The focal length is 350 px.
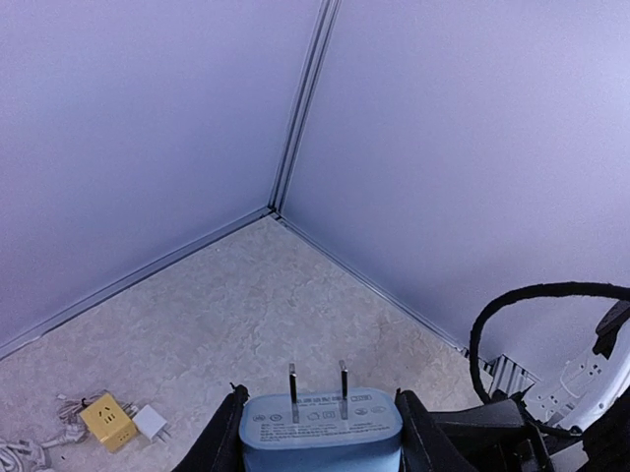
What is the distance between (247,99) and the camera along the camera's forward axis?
67.0 cm

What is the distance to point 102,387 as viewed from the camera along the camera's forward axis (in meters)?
0.458

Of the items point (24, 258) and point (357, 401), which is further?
point (24, 258)

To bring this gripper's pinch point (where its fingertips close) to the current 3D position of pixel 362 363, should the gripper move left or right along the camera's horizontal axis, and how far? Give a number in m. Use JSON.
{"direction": "right", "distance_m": 0.090}

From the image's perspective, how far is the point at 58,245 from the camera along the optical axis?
1.556 ft

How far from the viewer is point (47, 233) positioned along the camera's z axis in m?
0.445

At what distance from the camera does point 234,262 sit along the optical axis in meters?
0.766

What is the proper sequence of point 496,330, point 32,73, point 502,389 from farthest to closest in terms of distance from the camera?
point 496,330 > point 502,389 > point 32,73

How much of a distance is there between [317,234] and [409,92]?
459mm

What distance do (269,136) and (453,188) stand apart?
43.7cm

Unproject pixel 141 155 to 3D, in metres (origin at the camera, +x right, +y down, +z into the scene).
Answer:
(-0.300, -0.139, 0.536)

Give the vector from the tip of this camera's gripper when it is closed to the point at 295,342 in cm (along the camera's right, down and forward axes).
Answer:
(-4.0, 15.3, 55.3)

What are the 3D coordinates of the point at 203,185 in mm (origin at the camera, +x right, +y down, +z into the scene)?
(-241, -109, 712)

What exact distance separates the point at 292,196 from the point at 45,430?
0.806 m

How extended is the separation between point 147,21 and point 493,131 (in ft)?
2.047

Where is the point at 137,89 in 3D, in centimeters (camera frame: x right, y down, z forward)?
(-27.5, -22.6, 45.4)

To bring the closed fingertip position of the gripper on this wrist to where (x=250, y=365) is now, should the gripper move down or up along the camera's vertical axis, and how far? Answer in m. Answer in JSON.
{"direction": "down", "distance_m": 0.178}

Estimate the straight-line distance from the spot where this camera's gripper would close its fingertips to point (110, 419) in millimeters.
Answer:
456

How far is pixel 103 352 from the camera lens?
507mm

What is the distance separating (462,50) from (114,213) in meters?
0.712

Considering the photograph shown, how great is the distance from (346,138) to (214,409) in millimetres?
633

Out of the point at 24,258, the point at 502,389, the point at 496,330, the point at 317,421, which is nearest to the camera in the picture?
the point at 317,421

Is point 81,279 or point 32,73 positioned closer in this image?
point 32,73

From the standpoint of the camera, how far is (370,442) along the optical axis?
72 mm

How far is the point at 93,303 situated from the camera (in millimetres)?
572

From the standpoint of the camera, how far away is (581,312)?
23.33 inches

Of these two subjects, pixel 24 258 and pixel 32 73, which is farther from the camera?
pixel 24 258
